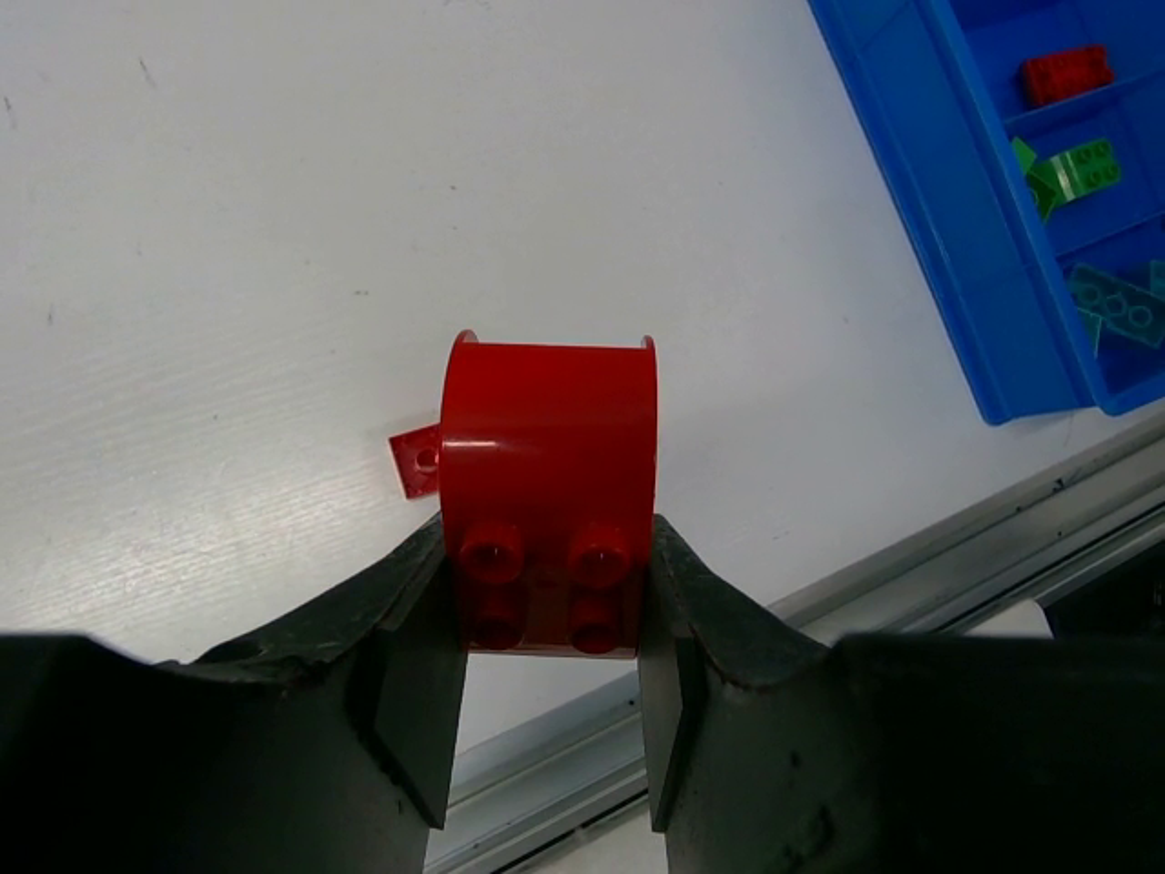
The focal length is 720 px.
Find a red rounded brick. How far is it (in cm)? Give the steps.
Pixel: (547, 456)
Edge pixels: (441, 491), (652, 500)
Apparent size = sqrt((652 - 441)^2 + (500 - 491)^2) = 211 px
Physical size: about 3.2 cm
Distance from the camera = focal length * physical size / apparent size = 720 * 3.2 / 211 = 10.9 cm
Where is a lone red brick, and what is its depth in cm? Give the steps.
Pixel: (1065, 73)
Edge pixels: (1060, 52), (1073, 97)
Apparent size = sqrt((1073 - 1060)^2 + (97 - 52)^2) = 47 px
Physical size: about 3.1 cm
Distance from the camera = focal length * physical size / apparent size = 720 * 3.1 / 47 = 47.5 cm
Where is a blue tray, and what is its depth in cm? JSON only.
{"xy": [927, 164], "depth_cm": 41.8}
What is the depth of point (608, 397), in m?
0.11
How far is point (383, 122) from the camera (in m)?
0.38
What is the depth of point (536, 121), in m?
0.40
